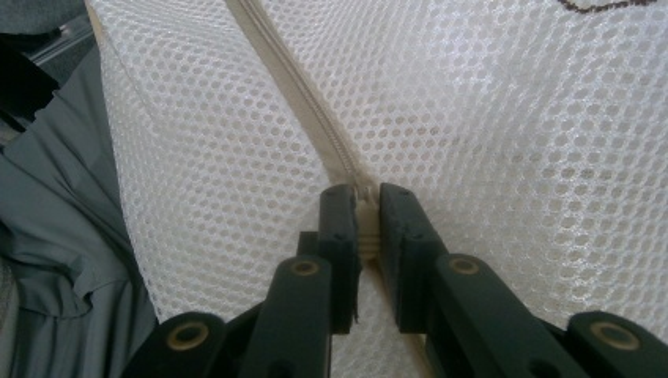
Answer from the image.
The point at (x=374, y=16) or the point at (x=564, y=128): which one is nearer the camera?
A) the point at (x=564, y=128)
B) the point at (x=374, y=16)

A) the point at (x=564, y=128)

At what distance from the camera does the point at (x=337, y=207) appear?
A) 0.085 m
B) 0.129 m
C) 0.056 m
D) 0.195 m

A) 0.085 m

Camera-to-zipper located at (x=300, y=87) range?
A) 0.029 m
B) 0.113 m
C) 0.057 m
D) 0.015 m

B) 0.113 m

Check: the point at (x=560, y=30) nearer than 0.2 m to camera?
A) Yes
B) No

A) Yes

What distance separates the zipper located at (x=300, y=87) from the point at (x=564, y=128)?
A) 0.085 m
B) 0.145 m

A) 0.085 m

